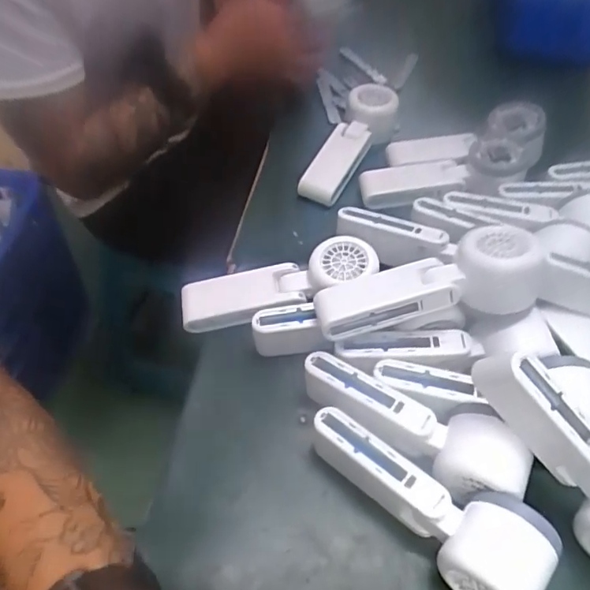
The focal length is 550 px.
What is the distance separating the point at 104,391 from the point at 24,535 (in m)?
0.929

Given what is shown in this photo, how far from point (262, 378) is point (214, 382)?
38 millimetres

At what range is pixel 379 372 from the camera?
0.399 meters

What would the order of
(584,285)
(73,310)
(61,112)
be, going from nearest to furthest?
(584,285), (61,112), (73,310)

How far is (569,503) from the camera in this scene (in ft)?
1.186

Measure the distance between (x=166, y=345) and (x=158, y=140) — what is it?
462 mm

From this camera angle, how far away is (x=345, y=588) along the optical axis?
1.124ft

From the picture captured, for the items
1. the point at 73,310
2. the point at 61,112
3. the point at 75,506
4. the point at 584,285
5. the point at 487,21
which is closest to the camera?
the point at 75,506

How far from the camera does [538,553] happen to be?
31.3cm

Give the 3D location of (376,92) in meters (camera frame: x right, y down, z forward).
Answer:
(0.084, -0.208, 0.561)

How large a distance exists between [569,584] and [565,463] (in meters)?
0.082

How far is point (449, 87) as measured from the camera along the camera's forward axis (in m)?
1.015

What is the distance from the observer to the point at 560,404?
33.1cm

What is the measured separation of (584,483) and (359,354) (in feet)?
0.551

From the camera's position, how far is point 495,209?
502 mm

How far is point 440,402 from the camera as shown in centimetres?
38.8

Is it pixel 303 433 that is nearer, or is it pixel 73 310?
pixel 303 433

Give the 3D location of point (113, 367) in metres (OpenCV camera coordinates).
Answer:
(-0.373, 0.150, 1.119)

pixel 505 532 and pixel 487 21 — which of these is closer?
pixel 505 532

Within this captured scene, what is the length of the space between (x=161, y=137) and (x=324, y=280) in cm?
34.6

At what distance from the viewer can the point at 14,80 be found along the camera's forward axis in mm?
507

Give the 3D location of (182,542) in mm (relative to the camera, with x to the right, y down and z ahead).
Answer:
(-74, 163, 359)
